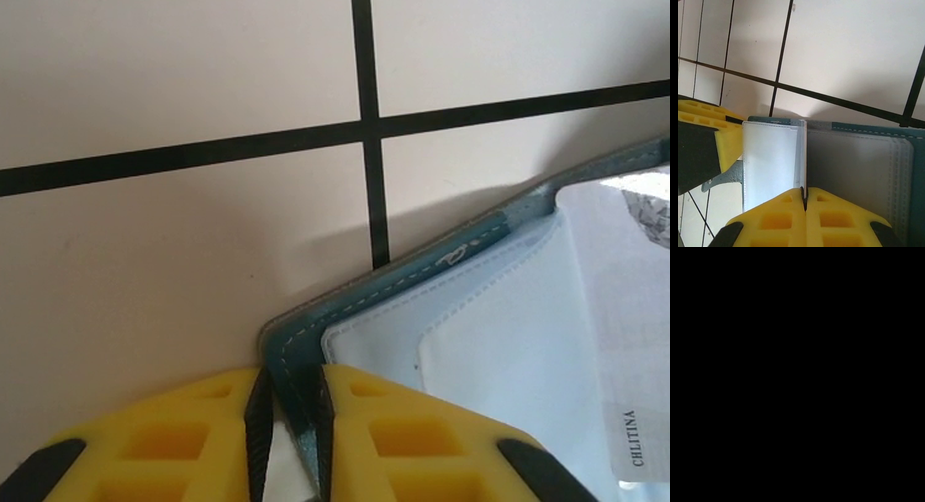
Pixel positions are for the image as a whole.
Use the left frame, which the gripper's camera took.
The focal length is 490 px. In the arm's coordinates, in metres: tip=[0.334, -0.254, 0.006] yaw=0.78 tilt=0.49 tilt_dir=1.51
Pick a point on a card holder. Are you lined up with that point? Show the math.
Card holder: pixel (470, 315)
Spot straight below the gripper: (290, 386)
Gap right in the image ≈ 0.037 m
Gap up in the image ≈ 0.011 m
Image right, in the arm's axes = (cos(yaw), sin(yaw)) = (cos(0.78), sin(0.78)) = (0.711, 0.703)
Image up, in the arm's axes = (-sin(yaw), cos(yaw)) = (-0.703, 0.711)
Move = gap right × image right + gap up × image up = 0.037 × (0.711, 0.703) + 0.011 × (-0.703, 0.711) = (0.019, 0.034) m
New position = tip + move = (0.334, -0.254) + (0.019, 0.034) = (0.353, -0.220) m
Length of the move = √(0.019² + 0.034²) = 0.039 m
Lined up (within 0.02 m)? 0.039 ≥ 0.02, so no
